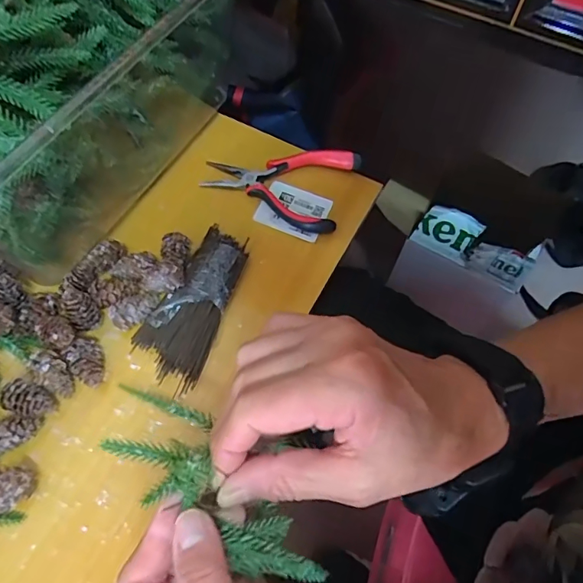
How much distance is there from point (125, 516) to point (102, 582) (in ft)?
0.12

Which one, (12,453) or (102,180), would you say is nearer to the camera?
(12,453)

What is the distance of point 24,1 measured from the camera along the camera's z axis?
0.30 metres

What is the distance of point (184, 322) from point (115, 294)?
57mm

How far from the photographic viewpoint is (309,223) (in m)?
0.40

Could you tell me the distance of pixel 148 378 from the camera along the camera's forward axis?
0.34 m

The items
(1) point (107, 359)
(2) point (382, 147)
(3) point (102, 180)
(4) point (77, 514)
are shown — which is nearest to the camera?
(4) point (77, 514)

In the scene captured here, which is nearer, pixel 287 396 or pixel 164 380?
pixel 287 396

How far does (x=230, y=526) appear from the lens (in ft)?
0.65

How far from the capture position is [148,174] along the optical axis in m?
0.40

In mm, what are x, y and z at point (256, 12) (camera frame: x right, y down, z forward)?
(-49, -391, 650)

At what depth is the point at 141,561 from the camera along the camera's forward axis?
186 millimetres

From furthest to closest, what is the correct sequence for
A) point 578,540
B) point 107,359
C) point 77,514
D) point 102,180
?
point 102,180 > point 107,359 > point 77,514 > point 578,540

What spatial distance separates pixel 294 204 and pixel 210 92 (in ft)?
0.47

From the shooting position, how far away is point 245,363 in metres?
0.21

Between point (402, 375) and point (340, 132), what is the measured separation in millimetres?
749

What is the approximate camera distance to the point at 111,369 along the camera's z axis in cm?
34.2

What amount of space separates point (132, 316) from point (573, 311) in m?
0.29

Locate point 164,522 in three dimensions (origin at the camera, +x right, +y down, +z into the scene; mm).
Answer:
(-52, 95, 191)

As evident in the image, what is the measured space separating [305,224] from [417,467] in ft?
0.82

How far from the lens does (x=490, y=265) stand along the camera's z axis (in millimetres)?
670

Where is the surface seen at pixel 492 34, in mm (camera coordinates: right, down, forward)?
(139, -178, 321)

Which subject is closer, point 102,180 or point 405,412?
point 405,412
